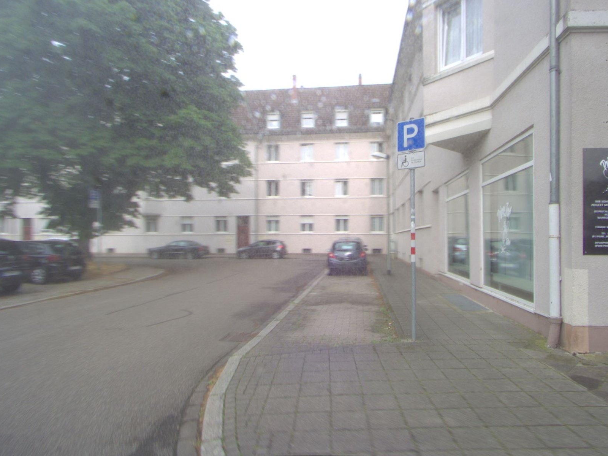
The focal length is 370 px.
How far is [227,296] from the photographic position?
33.1 feet

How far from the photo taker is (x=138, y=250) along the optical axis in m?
34.7

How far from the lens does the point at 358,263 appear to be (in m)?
14.9

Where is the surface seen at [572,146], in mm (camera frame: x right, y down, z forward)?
(3296, -966, 4511)

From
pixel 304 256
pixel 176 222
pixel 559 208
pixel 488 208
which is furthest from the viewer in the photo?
pixel 176 222

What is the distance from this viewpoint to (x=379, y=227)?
31.8 m

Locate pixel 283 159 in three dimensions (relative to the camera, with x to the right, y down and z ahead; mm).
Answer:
(-1765, -5765, 32932)

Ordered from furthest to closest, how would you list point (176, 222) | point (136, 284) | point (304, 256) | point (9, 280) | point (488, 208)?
point (176, 222) → point (304, 256) → point (136, 284) → point (9, 280) → point (488, 208)

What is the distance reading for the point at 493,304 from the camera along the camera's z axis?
718cm

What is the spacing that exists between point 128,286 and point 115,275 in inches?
125

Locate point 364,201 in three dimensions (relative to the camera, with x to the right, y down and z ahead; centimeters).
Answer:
(521, -213, 3179)

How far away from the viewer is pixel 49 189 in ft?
58.3

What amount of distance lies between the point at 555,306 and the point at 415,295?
466cm

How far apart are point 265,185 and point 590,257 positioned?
29.8 meters

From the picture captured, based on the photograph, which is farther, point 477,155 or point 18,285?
point 18,285

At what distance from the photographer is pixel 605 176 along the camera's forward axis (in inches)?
172

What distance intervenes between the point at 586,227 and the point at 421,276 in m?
9.55

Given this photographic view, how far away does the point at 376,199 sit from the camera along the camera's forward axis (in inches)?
1246

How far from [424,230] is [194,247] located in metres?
20.0

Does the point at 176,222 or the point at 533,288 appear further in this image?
the point at 176,222

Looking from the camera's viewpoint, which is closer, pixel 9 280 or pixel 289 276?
pixel 9 280

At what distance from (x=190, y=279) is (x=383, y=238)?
20272 mm

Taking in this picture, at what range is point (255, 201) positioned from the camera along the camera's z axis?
3319 centimetres
